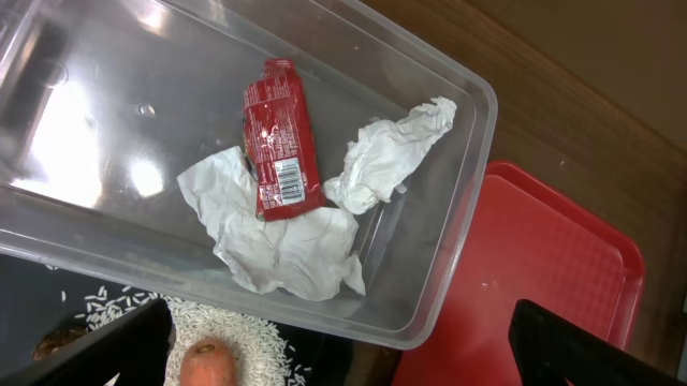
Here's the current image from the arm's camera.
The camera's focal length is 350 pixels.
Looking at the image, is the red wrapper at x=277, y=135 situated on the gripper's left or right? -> Left
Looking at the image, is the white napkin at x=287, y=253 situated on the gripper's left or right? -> Left
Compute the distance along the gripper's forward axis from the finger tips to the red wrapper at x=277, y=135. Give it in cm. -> 17.1 cm
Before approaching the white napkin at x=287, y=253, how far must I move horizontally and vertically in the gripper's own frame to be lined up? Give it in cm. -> Left: 4.2 cm; down: 8.2 cm
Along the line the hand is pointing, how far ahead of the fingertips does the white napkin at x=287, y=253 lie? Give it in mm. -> 143 mm
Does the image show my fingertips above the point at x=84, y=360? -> Yes
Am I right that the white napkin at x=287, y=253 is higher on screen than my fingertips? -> Yes
